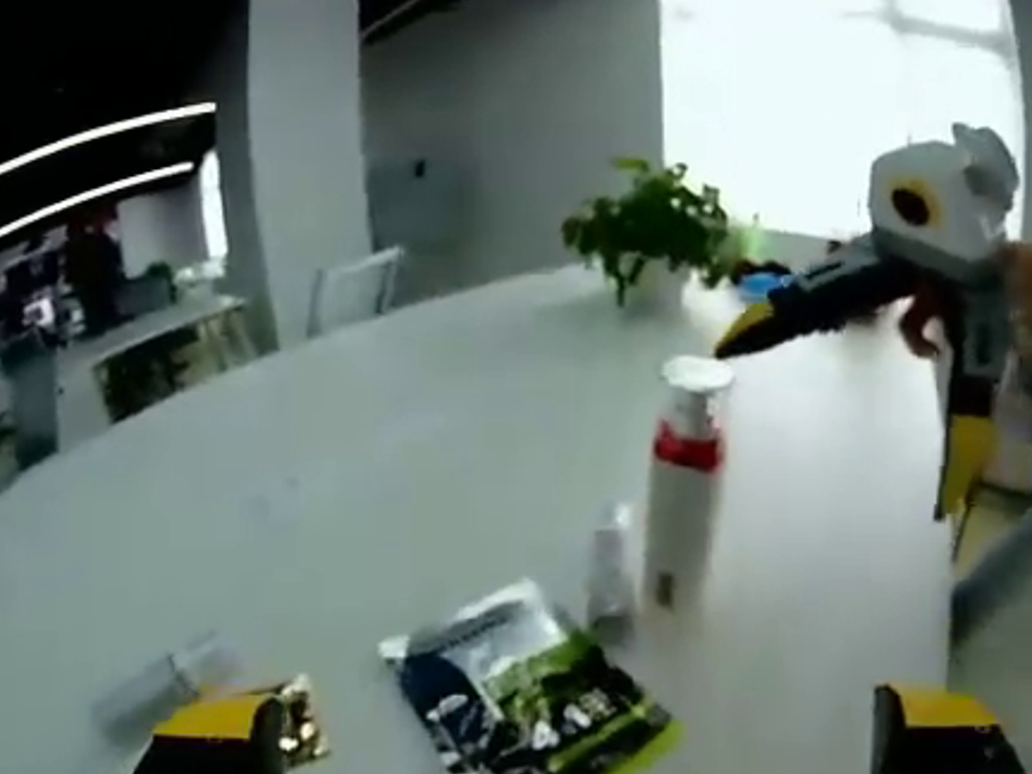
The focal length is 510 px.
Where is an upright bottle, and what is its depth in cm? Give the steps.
Position in the image: (684, 481)
Opposite edges: (647, 478), (721, 486)
Apparent size = √((721 − 647)² + (486 − 478)²) = 74 px
Real size ≈ 4.0 cm
Distance = focal length × real size ÷ apparent size = 510 × 4.0 ÷ 74 = 27.6 cm
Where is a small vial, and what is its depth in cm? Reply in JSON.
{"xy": [612, 567], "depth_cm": 33.0}
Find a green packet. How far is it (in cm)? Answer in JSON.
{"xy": [531, 710], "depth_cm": 26.3}
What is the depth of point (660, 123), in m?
2.091
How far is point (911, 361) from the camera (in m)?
0.797
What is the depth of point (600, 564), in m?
0.333
